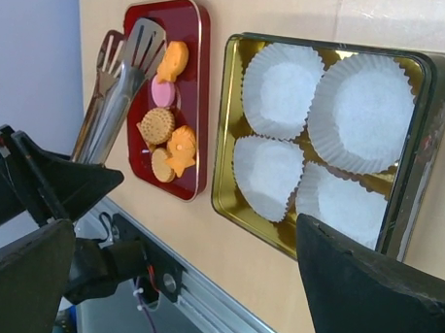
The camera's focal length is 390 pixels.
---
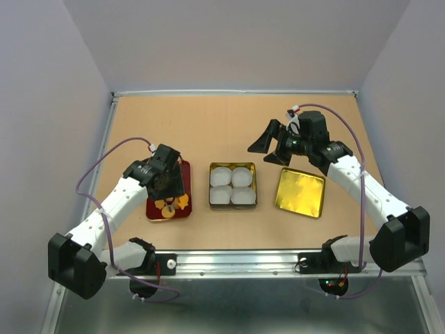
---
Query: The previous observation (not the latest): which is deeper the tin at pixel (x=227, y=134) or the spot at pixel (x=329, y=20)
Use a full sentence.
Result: Of the tin at pixel (x=227, y=134) and the spot at pixel (x=329, y=20), the one farther from the camera is the tin at pixel (x=227, y=134).
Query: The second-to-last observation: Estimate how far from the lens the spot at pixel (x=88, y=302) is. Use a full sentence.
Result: The spot at pixel (x=88, y=302) lies at roughly 0.902 m from the camera.
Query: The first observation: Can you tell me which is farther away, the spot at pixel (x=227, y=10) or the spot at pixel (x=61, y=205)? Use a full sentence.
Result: When the spot at pixel (x=227, y=10) and the spot at pixel (x=61, y=205) are compared by camera distance, the farther is the spot at pixel (x=227, y=10).
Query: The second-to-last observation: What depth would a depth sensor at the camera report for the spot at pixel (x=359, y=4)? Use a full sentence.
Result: The range from the camera to the spot at pixel (x=359, y=4) is 0.299 m.
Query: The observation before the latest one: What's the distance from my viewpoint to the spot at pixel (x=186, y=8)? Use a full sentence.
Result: The z-distance from the camera to the spot at pixel (x=186, y=8) is 0.440 m.
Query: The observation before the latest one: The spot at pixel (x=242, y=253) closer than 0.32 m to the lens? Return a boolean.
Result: false
